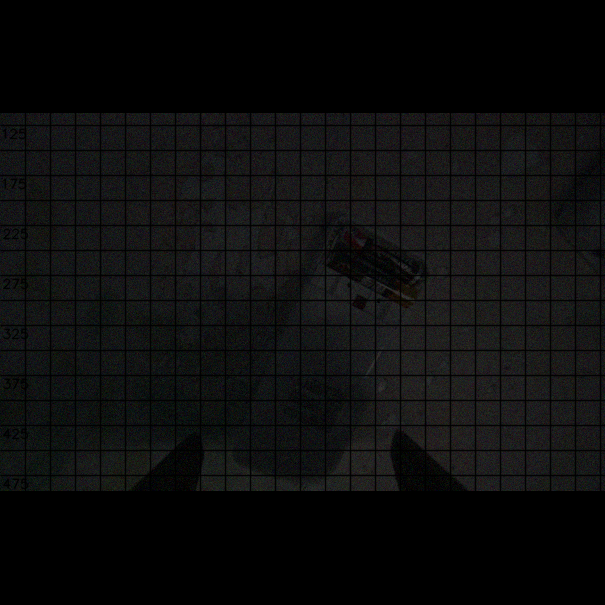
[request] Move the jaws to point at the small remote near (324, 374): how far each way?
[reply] right 1.5 cm, then up 2.3 cm
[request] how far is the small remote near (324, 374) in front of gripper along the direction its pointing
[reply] 1.5 cm
